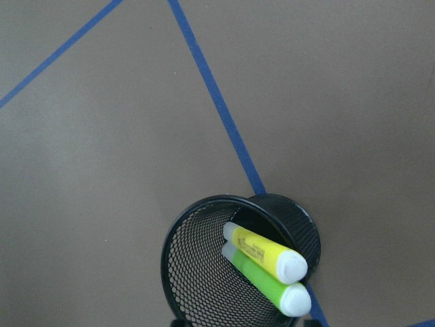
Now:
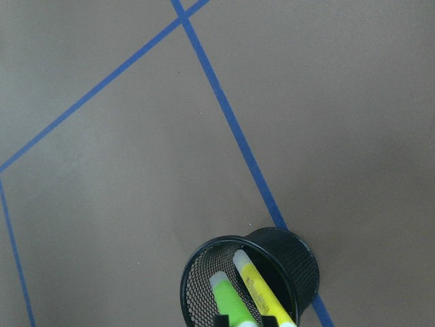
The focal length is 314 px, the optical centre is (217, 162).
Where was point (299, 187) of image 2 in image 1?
[282, 152]
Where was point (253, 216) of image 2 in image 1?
[232, 186]
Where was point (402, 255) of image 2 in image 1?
[395, 224]
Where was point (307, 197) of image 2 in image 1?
[291, 163]
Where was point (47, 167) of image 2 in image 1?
[8, 138]
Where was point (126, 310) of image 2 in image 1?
[92, 293]
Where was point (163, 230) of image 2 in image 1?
[133, 204]
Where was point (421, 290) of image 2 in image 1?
[415, 262]
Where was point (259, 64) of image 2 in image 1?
[240, 15]
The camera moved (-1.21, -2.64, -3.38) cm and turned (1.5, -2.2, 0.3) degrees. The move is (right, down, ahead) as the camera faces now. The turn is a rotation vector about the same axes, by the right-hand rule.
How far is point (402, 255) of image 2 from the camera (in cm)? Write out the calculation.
Same point in image 1: (395, 224)
Lens distortion: small
With the camera's turn undone = (395, 224) rotated by (-1.5, 2.2, -0.3) degrees = (413, 233)
Parallax in y = 233 - 255 = -22 px
Pixels from centre = 233 - 162 = 71 px
Depth = (focal length * move down - pixels from centre * move ahead) / parallax = (314 * (-2.64) - 71 * (-3.38)) / (-22) = (-828.96 - (-239.98)) / (-22) = -588.98 / (-22) = 26.8 cm
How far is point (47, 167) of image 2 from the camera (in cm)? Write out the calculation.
Same point in image 1: (8, 138)
Lens distortion: small
With the camera's turn undone = (8, 138) rotated by (-1.5, 2.2, -0.3) degrees = (25, 148)
Parallax in x = 25 - 47 = -22 px
Pixels from centre = 25 - 217 = -192 px
Depth = (focal length * move right - pixels from centre * move ahead) / parallax = (314 * (-1.21) - (-192) * (-3.38)) / (-22) = (-379.94 - 648.96) / (-22) = -1028.9 / (-22) = 46.8 cm
